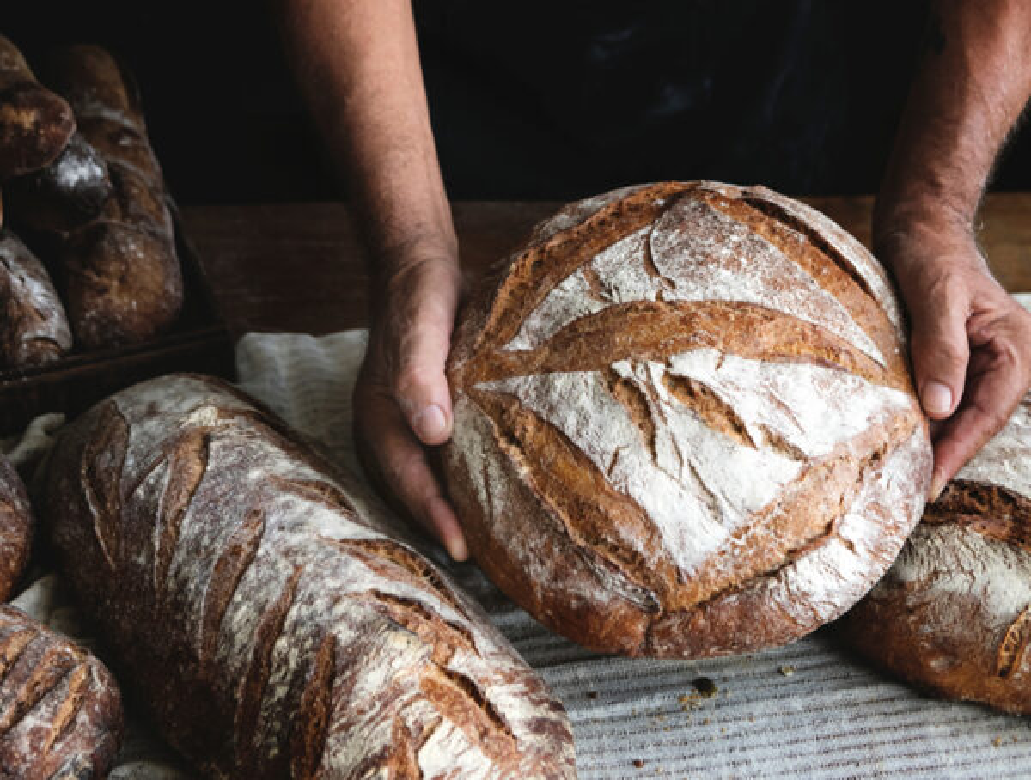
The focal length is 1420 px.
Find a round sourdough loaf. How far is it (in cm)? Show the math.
Location: (686, 423)
Edge pixels: (445, 457), (909, 389)
Size in the image = √((909 - 445)² + (457 - 389)²) = 469 px
Actual size ≈ 26.5 cm
Distance from the camera = focal length · actual size / size in the image = 1420 · 26.5 / 469 = 80.2 cm
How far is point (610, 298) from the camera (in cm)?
82.8
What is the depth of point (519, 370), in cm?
82.9
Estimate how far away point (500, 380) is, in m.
0.832
